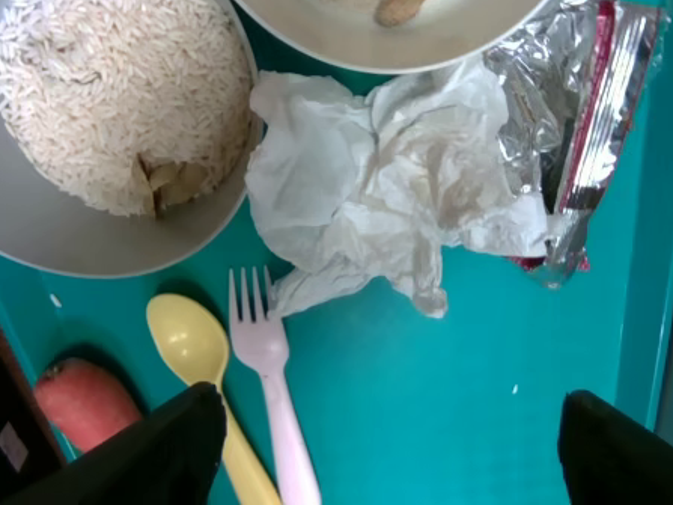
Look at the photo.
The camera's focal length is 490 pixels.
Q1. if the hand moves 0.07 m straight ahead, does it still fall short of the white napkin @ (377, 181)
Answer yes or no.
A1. yes

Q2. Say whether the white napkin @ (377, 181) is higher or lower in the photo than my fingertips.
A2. higher

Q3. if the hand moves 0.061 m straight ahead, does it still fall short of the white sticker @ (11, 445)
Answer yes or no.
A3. yes

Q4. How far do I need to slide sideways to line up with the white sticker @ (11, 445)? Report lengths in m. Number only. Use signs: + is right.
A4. -0.182

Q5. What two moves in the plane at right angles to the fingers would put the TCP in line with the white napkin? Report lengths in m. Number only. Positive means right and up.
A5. [-0.005, +0.010]

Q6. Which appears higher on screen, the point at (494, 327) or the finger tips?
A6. the point at (494, 327)

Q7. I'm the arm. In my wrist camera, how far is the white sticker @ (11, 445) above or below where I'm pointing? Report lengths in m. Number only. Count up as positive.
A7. -0.119

